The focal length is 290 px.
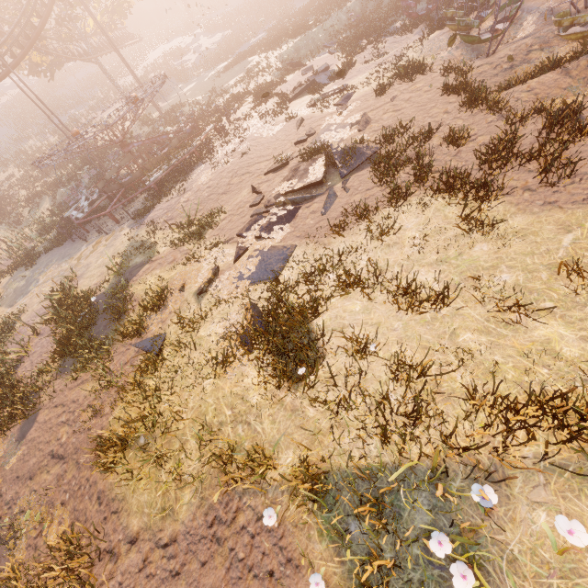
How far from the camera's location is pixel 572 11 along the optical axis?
10.6 metres

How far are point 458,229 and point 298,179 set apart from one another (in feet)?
20.6

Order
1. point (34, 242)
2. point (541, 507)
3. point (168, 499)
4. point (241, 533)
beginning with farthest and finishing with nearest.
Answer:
point (34, 242)
point (168, 499)
point (241, 533)
point (541, 507)

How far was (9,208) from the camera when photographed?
32.5 metres

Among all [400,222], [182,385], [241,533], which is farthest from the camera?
[400,222]

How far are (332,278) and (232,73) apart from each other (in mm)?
32153

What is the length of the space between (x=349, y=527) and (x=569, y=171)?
7.79m

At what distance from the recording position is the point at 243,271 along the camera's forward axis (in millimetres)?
9039

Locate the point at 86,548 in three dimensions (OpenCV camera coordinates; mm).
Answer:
(-3945, 4837, 5598)

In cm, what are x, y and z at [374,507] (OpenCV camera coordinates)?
(101, 269, 370)

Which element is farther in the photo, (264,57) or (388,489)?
(264,57)

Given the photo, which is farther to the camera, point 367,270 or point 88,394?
point 88,394

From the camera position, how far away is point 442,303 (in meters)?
5.61

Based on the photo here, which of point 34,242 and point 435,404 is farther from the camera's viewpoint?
point 34,242

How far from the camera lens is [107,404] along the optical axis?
7547 mm

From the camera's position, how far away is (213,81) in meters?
31.1

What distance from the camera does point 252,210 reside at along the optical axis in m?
11.3

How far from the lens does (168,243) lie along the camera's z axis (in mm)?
12453

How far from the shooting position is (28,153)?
134ft

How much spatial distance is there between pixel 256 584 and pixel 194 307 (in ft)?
20.6

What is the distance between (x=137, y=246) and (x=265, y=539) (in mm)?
12679

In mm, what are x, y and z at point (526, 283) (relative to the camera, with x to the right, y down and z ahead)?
(4125, -187, 5207)

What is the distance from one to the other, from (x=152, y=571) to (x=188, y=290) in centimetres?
646
